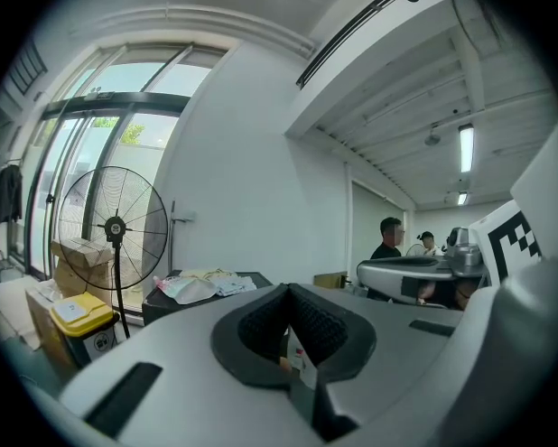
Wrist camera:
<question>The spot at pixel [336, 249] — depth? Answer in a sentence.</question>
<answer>Along the camera's viewing axis, the spot at pixel [336, 249] is 1.80 m out.</answer>
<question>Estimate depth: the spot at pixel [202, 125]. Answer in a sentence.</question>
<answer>The depth of the spot at pixel [202, 125] is 1.04 m.</answer>
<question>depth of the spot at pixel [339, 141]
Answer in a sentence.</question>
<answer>The spot at pixel [339, 141] sits 1.85 m from the camera.</answer>
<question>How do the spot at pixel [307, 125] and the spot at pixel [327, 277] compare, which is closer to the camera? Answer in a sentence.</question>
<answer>In the depth comparison of the spot at pixel [307, 125] and the spot at pixel [327, 277], the closer one is the spot at pixel [307, 125].</answer>
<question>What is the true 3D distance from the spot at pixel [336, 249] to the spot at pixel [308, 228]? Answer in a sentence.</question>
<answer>Taking depth into account, the spot at pixel [336, 249] and the spot at pixel [308, 228] are 0.60 m apart.</answer>
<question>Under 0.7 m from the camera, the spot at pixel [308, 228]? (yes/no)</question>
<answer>No</answer>
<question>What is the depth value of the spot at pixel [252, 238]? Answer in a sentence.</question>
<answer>From the viewpoint of this photo, the spot at pixel [252, 238] is 1.25 m away.</answer>
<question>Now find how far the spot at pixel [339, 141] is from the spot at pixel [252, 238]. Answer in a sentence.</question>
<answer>The segment joining the spot at pixel [252, 238] and the spot at pixel [339, 141] has a length of 1.98 m.</answer>
